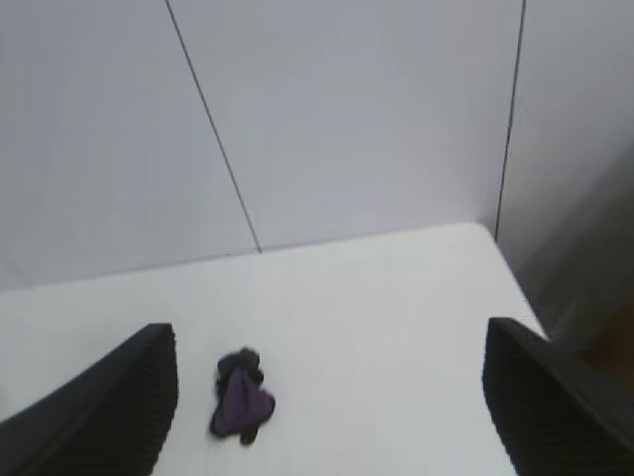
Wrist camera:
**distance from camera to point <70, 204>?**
67.6 cm

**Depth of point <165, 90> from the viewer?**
56.7 cm

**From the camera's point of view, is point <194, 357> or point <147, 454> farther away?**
point <194, 357>

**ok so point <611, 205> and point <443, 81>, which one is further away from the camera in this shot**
point <611, 205>

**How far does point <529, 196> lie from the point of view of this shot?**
71.6 cm

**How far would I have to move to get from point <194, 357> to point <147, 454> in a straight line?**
55.8 cm

